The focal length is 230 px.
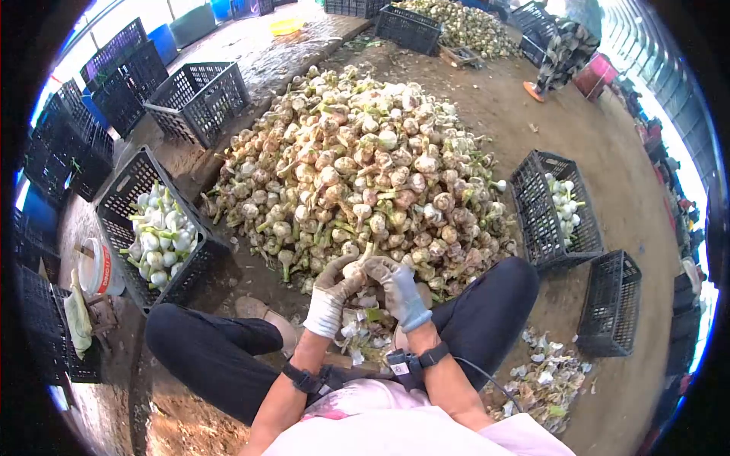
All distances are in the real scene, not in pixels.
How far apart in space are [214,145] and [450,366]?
97.4cm

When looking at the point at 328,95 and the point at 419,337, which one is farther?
the point at 328,95

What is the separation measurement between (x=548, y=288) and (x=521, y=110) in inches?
42.98

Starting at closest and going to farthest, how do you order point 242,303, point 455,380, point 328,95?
point 455,380 < point 242,303 < point 328,95

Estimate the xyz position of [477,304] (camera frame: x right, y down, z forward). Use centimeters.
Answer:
(19.0, 12.8, 36.3)

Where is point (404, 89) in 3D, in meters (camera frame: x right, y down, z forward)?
(0.136, -0.536, 0.760)

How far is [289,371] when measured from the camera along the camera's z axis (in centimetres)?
30.2

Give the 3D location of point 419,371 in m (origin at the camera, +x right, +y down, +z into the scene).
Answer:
(0.081, 0.224, 0.317)

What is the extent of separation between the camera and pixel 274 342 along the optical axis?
1.537 ft

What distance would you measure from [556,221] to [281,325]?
2.964ft

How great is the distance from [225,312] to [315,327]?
0.407 m

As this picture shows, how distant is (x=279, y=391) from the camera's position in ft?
0.927

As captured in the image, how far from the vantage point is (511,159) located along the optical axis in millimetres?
965

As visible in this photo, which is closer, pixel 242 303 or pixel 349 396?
pixel 349 396

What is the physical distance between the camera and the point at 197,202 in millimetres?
657

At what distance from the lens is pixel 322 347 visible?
33.1 centimetres

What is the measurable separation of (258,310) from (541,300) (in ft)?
3.107

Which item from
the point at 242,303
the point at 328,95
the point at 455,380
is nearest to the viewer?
the point at 455,380

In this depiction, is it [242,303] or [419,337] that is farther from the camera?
[242,303]

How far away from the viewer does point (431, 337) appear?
13.37 inches

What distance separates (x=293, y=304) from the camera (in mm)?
659

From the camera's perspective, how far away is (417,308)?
358 mm

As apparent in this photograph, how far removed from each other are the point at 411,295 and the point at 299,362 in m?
0.208
